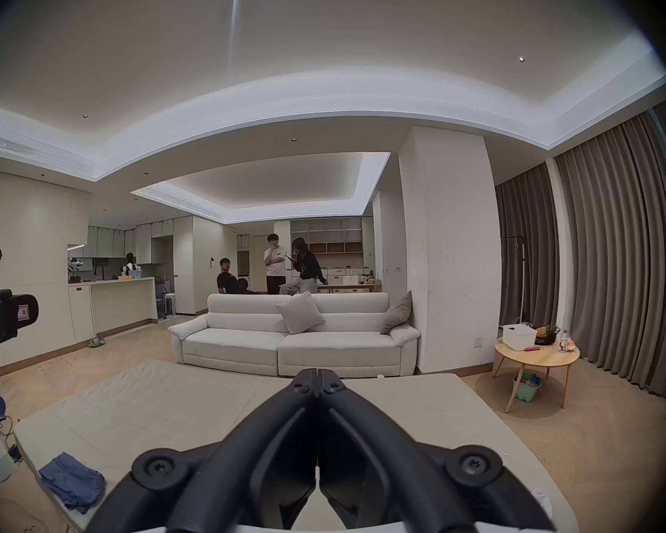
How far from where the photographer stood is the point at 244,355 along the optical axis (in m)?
2.024

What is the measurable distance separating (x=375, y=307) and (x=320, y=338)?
749mm

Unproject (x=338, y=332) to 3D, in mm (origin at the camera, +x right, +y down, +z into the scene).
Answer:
(62, 709, 2397)

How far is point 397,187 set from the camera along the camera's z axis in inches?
144.24

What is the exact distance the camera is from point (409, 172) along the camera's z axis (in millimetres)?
2104

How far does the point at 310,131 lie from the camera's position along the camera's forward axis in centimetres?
194.9

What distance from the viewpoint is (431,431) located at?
0.647m

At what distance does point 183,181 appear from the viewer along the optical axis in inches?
129.55

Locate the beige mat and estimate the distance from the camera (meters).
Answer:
[187,409], 0.731 meters

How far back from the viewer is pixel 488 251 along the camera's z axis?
1807 mm

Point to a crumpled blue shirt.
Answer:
(71, 481)

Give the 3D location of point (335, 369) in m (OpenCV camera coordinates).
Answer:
(0.030, 0.940, 1.967)

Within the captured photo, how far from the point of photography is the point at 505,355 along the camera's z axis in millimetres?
1307

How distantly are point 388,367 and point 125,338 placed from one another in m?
3.975

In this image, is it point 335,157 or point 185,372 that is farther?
point 335,157

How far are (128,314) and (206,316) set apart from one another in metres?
2.151

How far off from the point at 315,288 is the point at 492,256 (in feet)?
9.243

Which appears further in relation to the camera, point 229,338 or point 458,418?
point 229,338

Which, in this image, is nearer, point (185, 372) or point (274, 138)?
point (185, 372)
